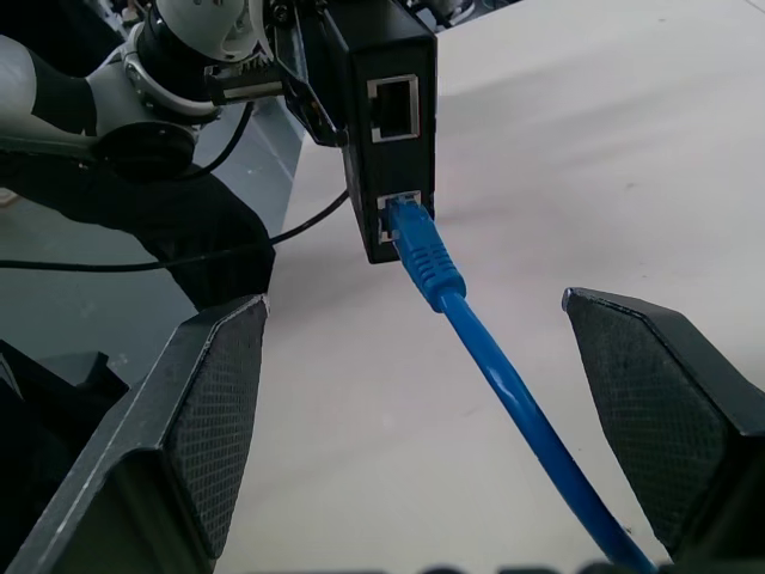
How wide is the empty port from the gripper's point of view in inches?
0.5
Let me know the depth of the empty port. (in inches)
4.6
